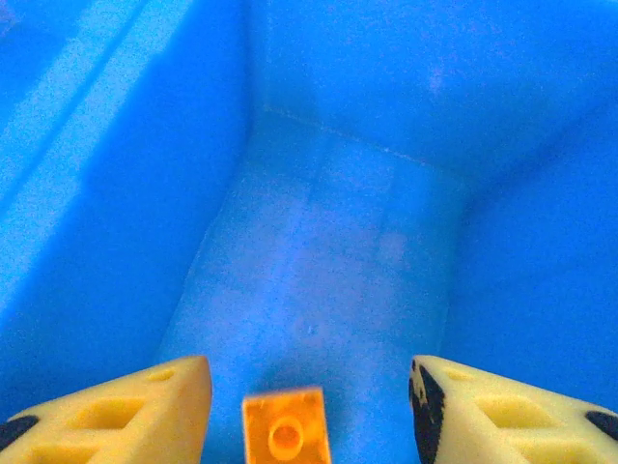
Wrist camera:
[INFO] point (207, 253) z-depth: 7.2 inches
[INFO] the small square orange plastic brick @ (287, 436) z-depth: 5.8 inches
[INFO] point (33, 52) z-depth: 8.2 inches
[INFO] point (89, 65) z-depth: 3.4 inches
[INFO] point (203, 154) z-depth: 5.7 inches
[INFO] point (77, 411) z-depth: 2.6 inches
